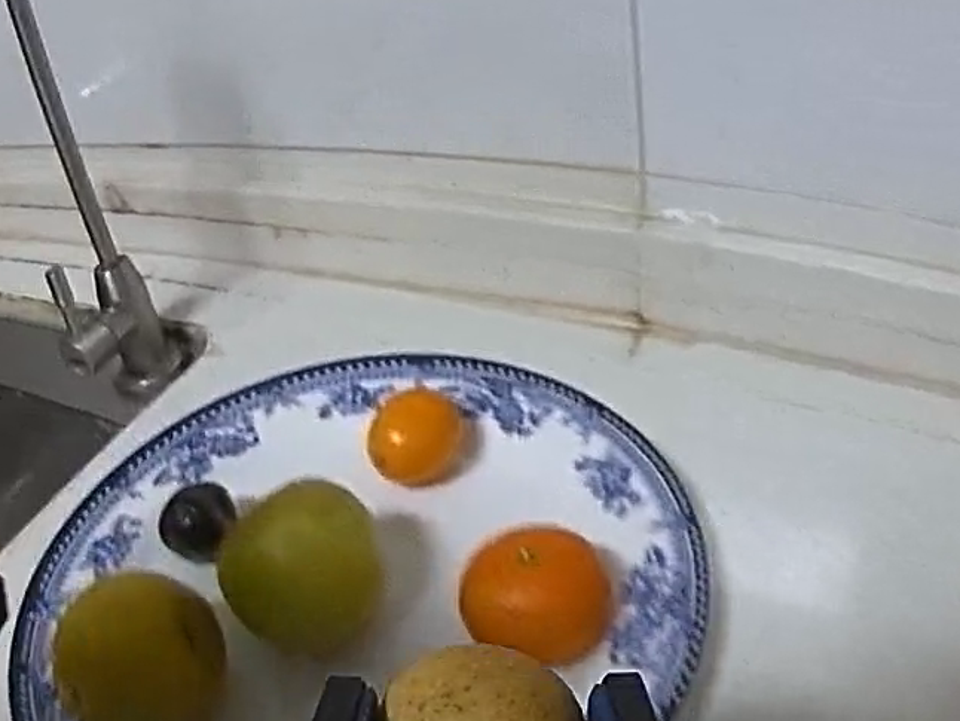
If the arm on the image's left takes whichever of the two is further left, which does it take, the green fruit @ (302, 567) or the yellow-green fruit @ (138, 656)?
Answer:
the yellow-green fruit
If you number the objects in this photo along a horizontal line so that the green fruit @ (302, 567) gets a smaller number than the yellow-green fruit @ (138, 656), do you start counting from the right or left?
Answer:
right
